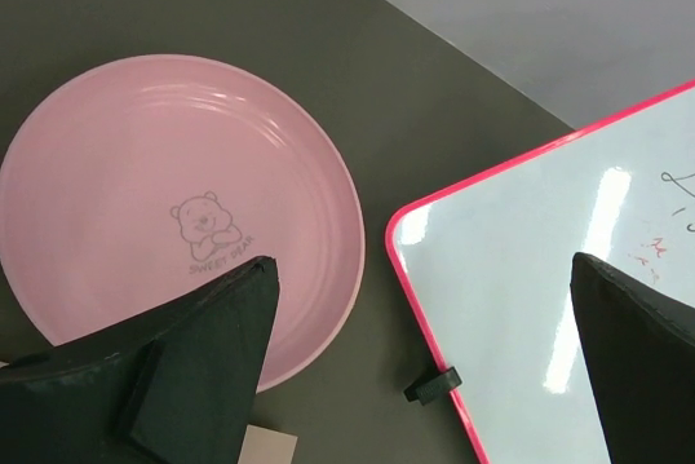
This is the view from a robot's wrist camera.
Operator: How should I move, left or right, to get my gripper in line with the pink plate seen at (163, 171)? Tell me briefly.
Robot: I'd say left.
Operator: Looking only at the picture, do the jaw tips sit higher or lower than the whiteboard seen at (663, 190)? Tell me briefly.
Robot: The jaw tips are lower in the picture.
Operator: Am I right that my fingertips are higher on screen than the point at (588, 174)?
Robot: No.
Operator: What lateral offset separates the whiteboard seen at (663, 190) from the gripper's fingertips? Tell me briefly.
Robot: 18.1 centimetres to the right to line up with the whiteboard seen at (663, 190).
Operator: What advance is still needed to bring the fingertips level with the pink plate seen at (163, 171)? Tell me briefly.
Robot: 11.7 centimetres or so.
